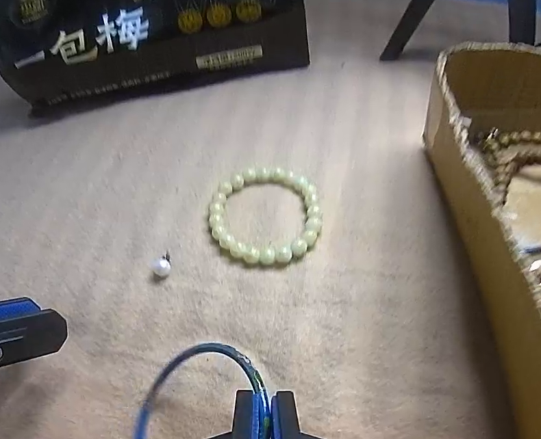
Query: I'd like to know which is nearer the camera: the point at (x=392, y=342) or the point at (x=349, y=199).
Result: the point at (x=392, y=342)
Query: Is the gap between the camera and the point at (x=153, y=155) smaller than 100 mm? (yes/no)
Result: no
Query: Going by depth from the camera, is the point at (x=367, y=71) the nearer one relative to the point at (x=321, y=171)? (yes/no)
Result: no
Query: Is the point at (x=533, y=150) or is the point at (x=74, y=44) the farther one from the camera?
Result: the point at (x=74, y=44)
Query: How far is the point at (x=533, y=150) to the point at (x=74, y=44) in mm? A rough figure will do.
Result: about 308 mm
